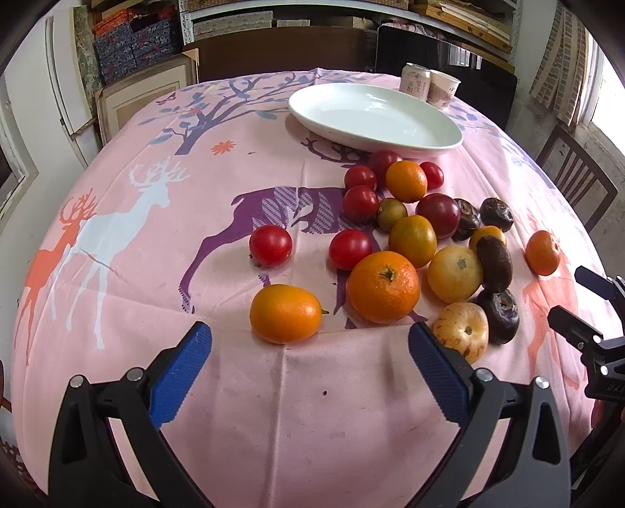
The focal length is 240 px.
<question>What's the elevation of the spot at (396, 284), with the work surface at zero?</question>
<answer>3.5 cm</answer>
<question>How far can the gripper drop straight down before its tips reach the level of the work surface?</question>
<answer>1.8 cm</answer>
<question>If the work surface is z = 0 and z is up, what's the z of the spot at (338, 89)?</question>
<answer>2.6 cm</answer>
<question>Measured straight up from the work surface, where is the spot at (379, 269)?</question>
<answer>3.5 cm</answer>
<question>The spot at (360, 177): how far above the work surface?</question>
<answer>2.3 cm</answer>
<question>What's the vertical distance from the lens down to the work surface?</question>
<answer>14.6 cm</answer>
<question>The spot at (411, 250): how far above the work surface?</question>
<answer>2.5 cm</answer>
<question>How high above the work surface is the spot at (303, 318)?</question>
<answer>2.7 cm</answer>
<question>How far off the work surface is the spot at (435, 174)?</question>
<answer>2.0 cm</answer>
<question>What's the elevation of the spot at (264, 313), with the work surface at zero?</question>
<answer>2.9 cm</answer>
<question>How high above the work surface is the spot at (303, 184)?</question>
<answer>0.0 cm</answer>
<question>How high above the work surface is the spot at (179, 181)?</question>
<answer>0.0 cm</answer>
